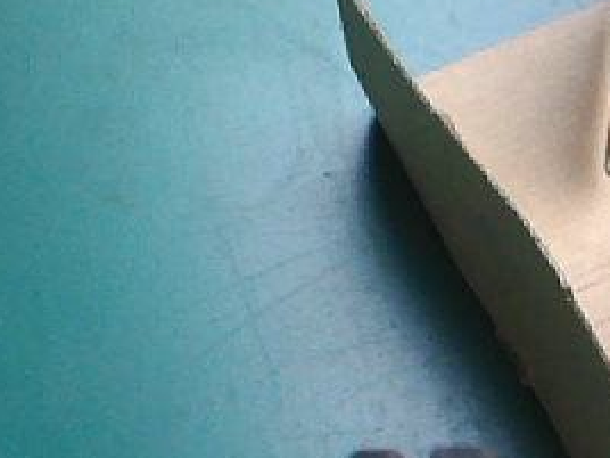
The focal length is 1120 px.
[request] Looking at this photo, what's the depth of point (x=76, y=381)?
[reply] around 36.2cm
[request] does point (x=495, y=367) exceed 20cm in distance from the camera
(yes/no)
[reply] yes
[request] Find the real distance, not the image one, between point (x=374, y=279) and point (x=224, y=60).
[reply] around 9.9cm
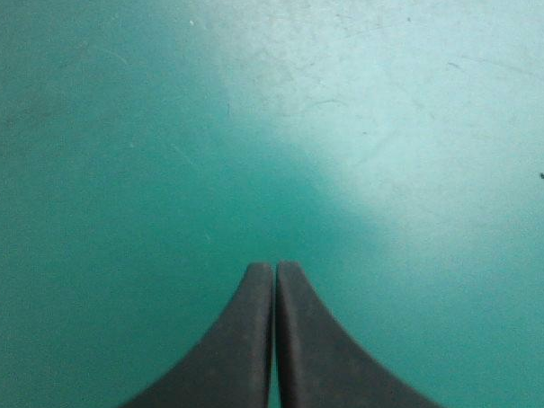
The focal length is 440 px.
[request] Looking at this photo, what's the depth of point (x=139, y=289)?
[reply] around 23.5cm
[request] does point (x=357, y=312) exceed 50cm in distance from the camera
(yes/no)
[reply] no
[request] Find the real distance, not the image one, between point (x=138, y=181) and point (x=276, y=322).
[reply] around 14.7cm
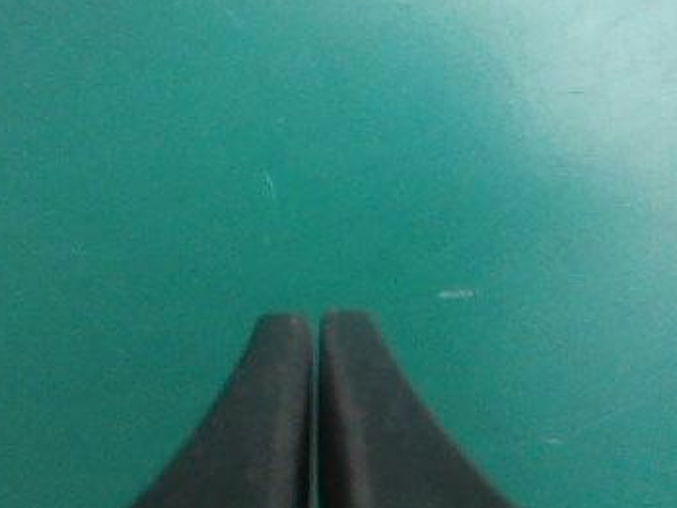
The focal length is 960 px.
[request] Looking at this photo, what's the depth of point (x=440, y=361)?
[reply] around 22.8cm
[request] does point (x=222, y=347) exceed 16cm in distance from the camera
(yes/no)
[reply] yes
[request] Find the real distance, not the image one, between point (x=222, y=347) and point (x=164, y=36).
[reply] around 7.5cm
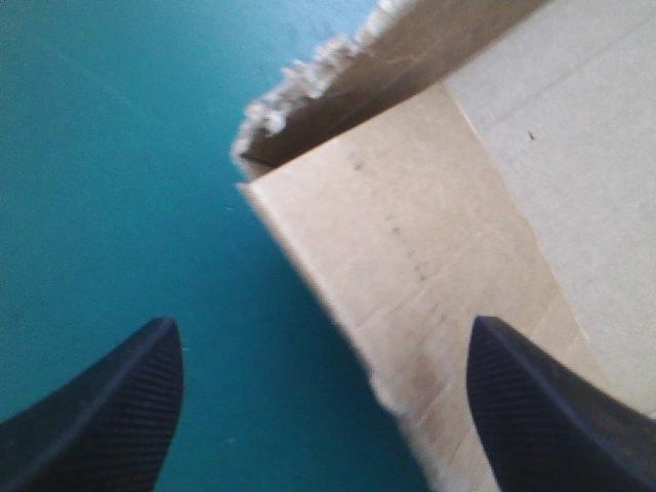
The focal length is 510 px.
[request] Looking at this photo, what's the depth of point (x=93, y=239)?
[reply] around 25.1cm
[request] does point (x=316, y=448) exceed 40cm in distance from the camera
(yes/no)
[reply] no
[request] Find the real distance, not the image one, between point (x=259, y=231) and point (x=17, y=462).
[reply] around 17.7cm
